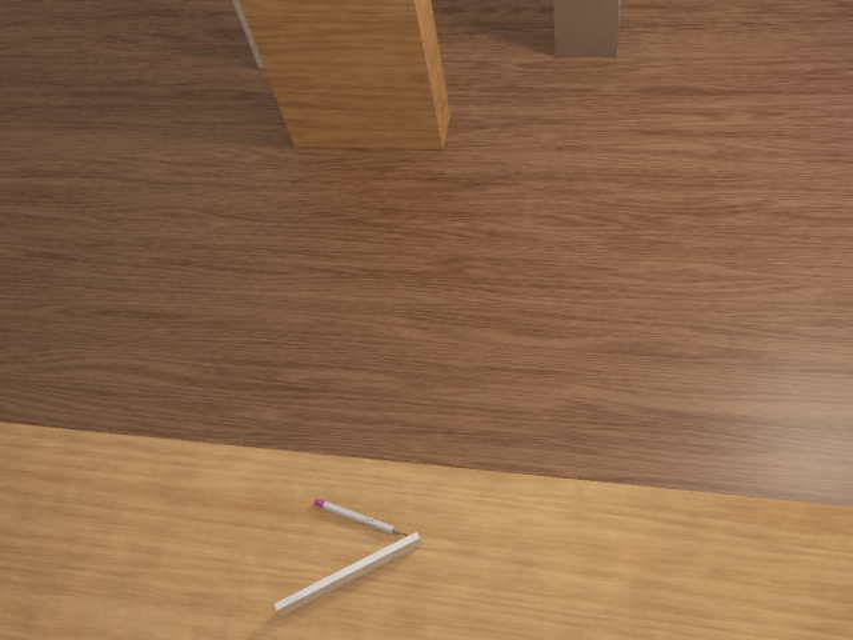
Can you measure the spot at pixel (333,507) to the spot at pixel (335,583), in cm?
Roughly 10 cm
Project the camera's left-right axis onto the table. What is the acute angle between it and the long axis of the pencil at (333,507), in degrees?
Roughly 23°
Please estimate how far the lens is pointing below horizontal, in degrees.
Roughly 55°
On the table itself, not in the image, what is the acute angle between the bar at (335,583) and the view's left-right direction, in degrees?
Roughly 25°
